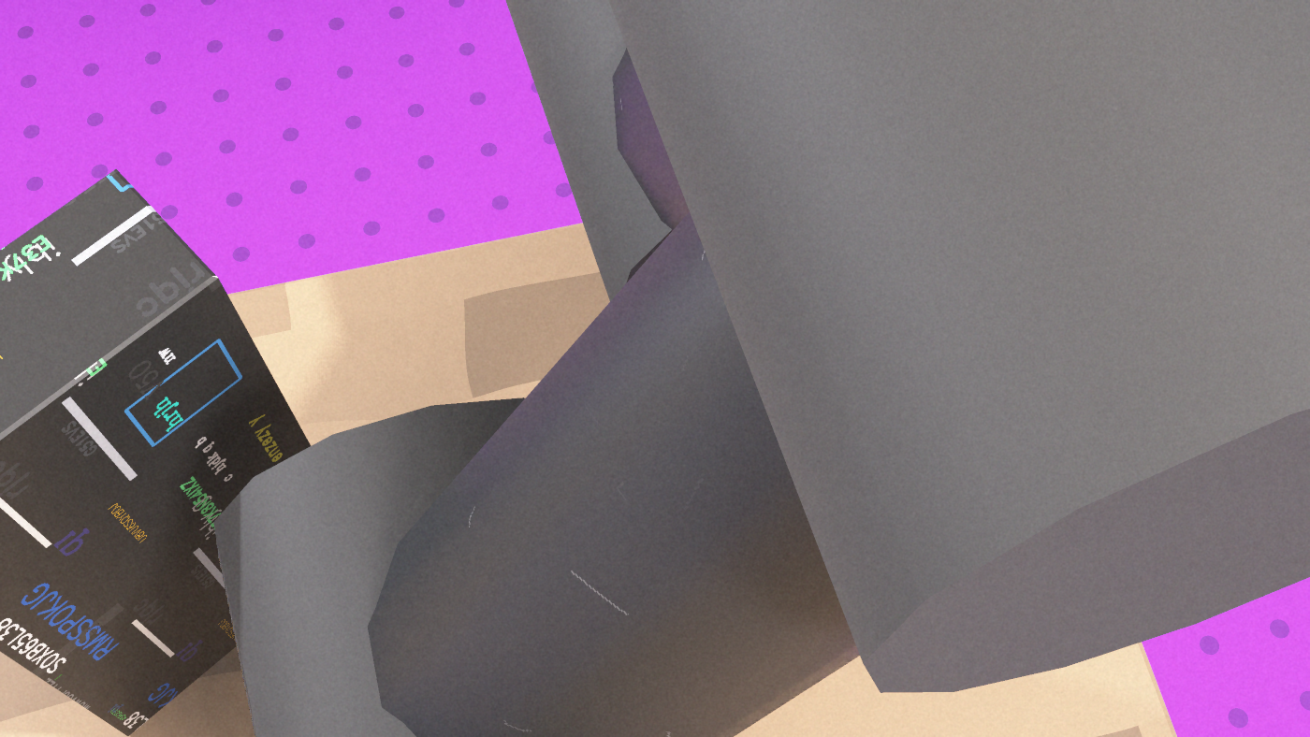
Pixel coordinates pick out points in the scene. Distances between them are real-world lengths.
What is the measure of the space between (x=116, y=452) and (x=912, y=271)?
0.765 ft

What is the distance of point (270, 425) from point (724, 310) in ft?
0.686

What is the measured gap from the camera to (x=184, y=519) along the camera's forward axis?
1.250ft

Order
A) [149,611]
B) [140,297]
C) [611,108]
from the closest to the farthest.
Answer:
[140,297] < [611,108] < [149,611]

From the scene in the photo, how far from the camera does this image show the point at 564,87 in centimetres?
36.5

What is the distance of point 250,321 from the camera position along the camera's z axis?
50.6cm

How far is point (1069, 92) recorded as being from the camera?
15.4 cm

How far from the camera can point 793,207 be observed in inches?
6.78

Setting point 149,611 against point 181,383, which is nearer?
point 181,383

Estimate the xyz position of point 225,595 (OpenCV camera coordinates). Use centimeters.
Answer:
(-12.1, 6.4, 42.7)

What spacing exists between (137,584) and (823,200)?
0.899ft

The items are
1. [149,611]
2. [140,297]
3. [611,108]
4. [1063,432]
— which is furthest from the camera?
[149,611]

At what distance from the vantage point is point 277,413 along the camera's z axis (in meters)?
0.378

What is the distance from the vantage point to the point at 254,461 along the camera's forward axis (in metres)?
0.387

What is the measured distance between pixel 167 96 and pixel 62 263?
1.122m

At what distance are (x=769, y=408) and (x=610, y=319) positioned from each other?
5.2cm

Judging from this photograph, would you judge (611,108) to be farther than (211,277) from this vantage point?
Yes

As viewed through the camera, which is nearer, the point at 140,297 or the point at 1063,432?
the point at 1063,432

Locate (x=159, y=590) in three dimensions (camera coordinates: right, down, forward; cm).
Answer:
(-12.9, 5.8, 39.7)

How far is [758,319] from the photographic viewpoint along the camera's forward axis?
0.184m

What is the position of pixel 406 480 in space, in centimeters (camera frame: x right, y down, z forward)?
(-4.9, 2.2, 30.2)

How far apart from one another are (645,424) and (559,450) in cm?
2.4

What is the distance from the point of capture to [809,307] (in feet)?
0.557
